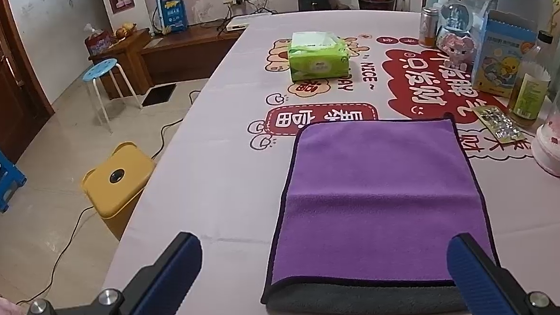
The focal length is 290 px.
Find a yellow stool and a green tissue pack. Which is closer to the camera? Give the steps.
Yellow stool: at (115, 186), depth ~ 85.5 cm
Green tissue pack: at (316, 54), depth ~ 62.1 cm
Comparison: 62.1 < 85.5
Closer: green tissue pack
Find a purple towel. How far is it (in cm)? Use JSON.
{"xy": [376, 198], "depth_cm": 39.9}
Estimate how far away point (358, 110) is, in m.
0.567
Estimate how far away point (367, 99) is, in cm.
59.2
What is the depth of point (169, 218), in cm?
40.2
